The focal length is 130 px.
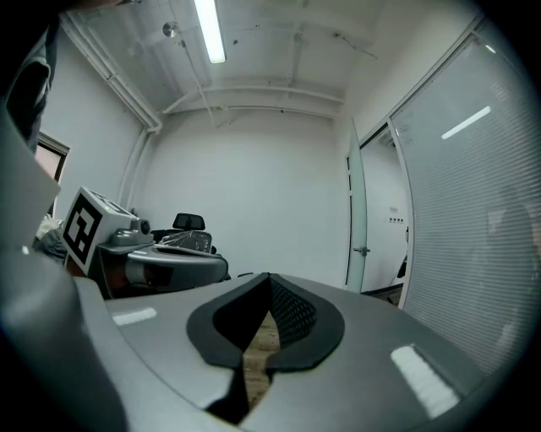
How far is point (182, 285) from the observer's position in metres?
0.090

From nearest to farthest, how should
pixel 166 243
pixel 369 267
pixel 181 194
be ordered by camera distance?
pixel 166 243 → pixel 369 267 → pixel 181 194

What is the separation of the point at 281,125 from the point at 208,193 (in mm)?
1753

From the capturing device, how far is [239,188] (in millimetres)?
1862

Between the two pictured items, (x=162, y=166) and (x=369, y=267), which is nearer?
(x=369, y=267)

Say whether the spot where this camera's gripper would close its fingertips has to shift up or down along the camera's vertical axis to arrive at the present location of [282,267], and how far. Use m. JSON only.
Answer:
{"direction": "down", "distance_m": 0.706}

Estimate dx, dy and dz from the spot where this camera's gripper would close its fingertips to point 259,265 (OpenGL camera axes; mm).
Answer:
(-152, -681, -1607)

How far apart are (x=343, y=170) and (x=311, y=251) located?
1.352m

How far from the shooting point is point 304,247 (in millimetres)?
1742

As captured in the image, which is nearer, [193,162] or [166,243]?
[166,243]

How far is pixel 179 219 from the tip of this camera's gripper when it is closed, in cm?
136.5

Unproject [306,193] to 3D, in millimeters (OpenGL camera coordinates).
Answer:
(524, 293, -1850)

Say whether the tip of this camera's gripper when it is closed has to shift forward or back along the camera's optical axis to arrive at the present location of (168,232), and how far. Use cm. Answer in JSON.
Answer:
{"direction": "forward", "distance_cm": 93.0}

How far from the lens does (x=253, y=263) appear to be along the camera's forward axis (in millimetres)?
1717

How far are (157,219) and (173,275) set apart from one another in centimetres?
255.1

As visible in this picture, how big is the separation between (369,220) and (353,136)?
104.4 cm

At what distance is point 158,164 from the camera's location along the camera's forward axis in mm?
1913

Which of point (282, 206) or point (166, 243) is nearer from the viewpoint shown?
point (166, 243)

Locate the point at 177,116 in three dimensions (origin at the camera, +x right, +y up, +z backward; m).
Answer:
(-2.105, 2.162, -2.054)

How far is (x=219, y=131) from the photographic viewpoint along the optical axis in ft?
6.597

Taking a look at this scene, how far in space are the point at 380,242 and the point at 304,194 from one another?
50.45 inches

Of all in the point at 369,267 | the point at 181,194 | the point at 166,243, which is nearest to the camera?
the point at 166,243

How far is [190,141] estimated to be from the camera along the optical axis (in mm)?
1979

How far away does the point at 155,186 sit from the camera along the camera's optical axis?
6.125 feet

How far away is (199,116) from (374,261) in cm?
401.8

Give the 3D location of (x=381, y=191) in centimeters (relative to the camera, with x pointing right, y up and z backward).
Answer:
(149.9, 30.1, -140.4)

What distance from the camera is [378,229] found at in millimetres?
1398
